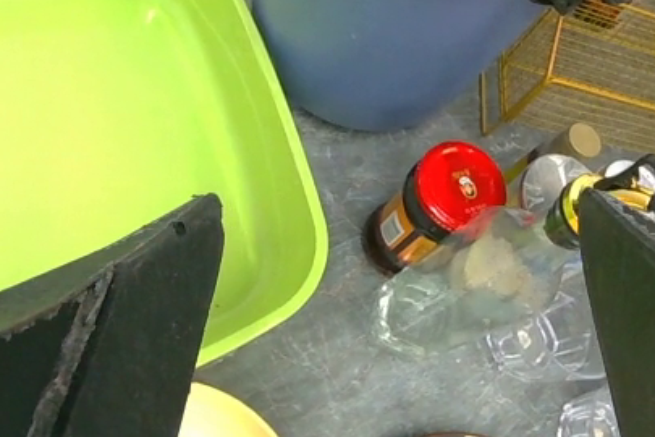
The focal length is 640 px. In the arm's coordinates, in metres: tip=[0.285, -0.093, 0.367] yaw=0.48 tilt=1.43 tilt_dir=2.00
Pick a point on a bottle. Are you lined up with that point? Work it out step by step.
Bottle: at (492, 272)
Where the gripper would land if it went straight down: (234, 406)
Gap right in the image ≈ 0.114 m
Gap up in the image ≈ 0.053 m
Image right, in the arm's axes = (cos(yaw), sin(yaw)) = (cos(0.48), sin(0.48)) = (0.887, 0.462)
Image up, in the arm's axes = (-sin(yaw), cos(yaw)) = (-0.462, 0.887)
Move = gap right · image right + gap up · image up = 0.114 · (0.887, 0.462) + 0.053 · (-0.462, 0.887) = (0.077, 0.100) m
Goal = tip + move = (0.285, -0.093) + (0.077, 0.100) = (0.362, 0.007) m
Distance to move = √(0.077² + 0.100²) = 0.126 m
Lined up (within 0.02 m)? 0.126 ≥ 0.02, so no
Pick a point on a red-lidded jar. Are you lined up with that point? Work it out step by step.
Red-lidded jar: at (453, 183)
Where the gripper would land if it went straight down: (234, 406)
Gap right in the image ≈ 0.115 m
Gap up in the image ≈ 0.130 m
Image right, in the arm's axes = (cos(yaw), sin(yaw)) = (cos(0.48), sin(0.48)) = (0.887, 0.462)
Image up, in the arm's axes = (-sin(yaw), cos(yaw)) = (-0.462, 0.887)
Move = gap right · image right + gap up · image up = 0.115 · (0.887, 0.462) + 0.130 · (-0.462, 0.887) = (0.042, 0.168) m
Goal = tip + move = (0.285, -0.093) + (0.042, 0.168) = (0.327, 0.075) m
Distance to move = √(0.042² + 0.168²) = 0.173 m
Lined up (within 0.02 m)? 0.173 ≥ 0.02, so no
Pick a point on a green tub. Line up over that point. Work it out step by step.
Green tub: at (80, 81)
Where the gripper would land if it went straight down: (234, 406)
Gap right in the image ≈ -0.151 m
Gap up in the image ≈ 0.233 m
Image right, in the arm's axes = (cos(yaw), sin(yaw)) = (cos(0.48), sin(0.48)) = (0.887, 0.462)
Image up, in the arm's axes = (-sin(yaw), cos(yaw)) = (-0.462, 0.887)
Move = gap right · image right + gap up · image up = -0.151 · (0.887, 0.462) + 0.233 · (-0.462, 0.887) = (-0.242, 0.137) m
Goal = tip + move = (0.285, -0.093) + (-0.242, 0.137) = (0.043, 0.044) m
Distance to move = √((-0.242)² + 0.137²) = 0.278 m
Lined up before the move (within 0.02 m)? 0.278 ≥ 0.02, so no
